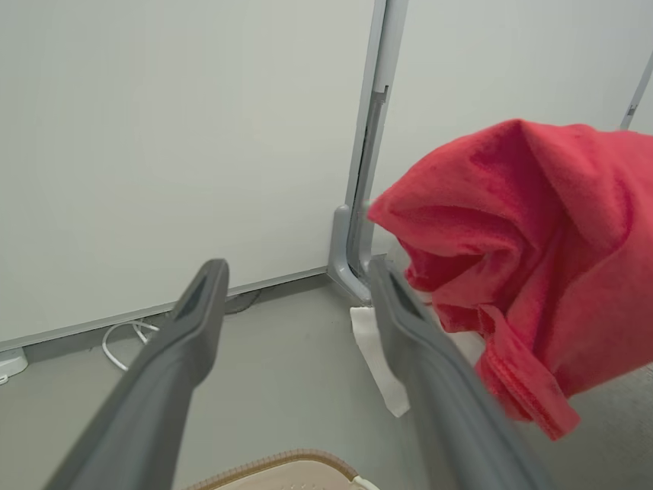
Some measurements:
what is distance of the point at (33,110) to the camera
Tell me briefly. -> The estimated depth of the point at (33,110) from the camera is 0.479 m.
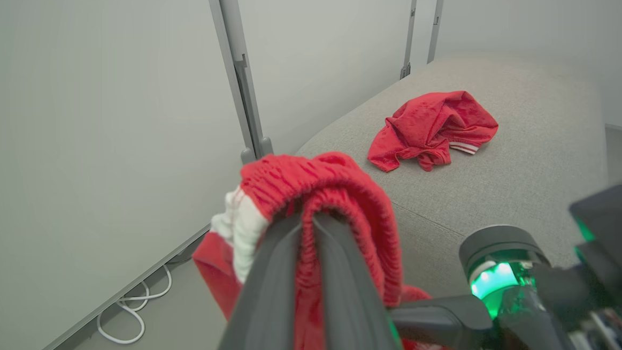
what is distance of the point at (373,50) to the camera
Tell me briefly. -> The estimated depth of the point at (373,50) from the camera is 1.129 m.
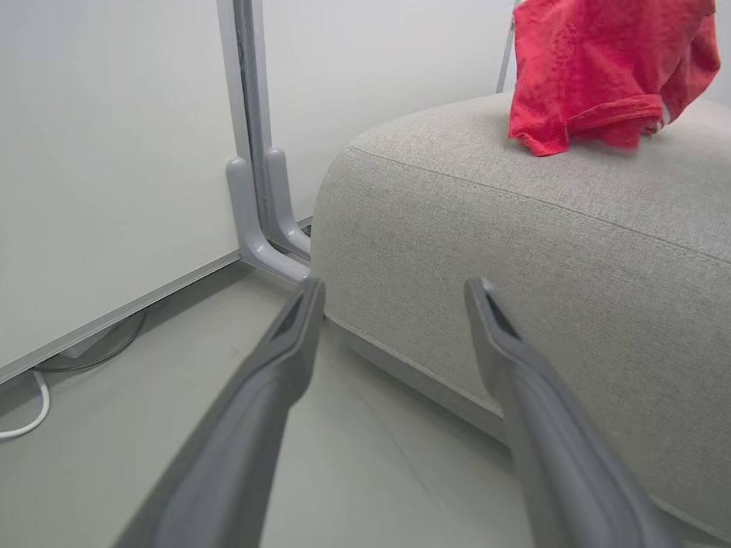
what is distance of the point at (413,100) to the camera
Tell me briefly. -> The estimated depth of the point at (413,100) from the camera is 0.939 m.
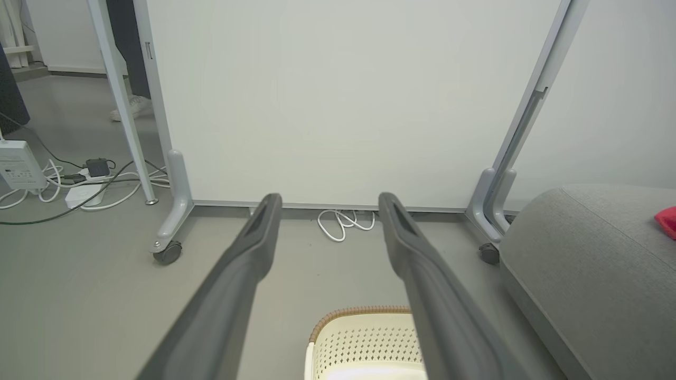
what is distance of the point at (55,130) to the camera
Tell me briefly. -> The estimated depth of the point at (55,130) from the camera is 1.309 m.
